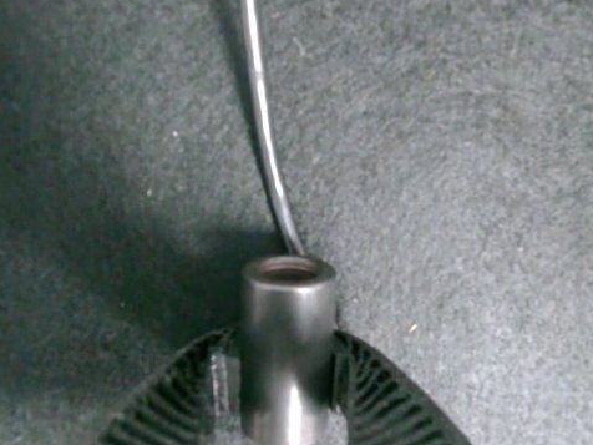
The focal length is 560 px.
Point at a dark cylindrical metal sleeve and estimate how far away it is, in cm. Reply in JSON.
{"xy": [288, 289], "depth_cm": 10.4}
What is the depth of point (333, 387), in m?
0.116
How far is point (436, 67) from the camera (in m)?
0.122
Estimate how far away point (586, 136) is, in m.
0.125
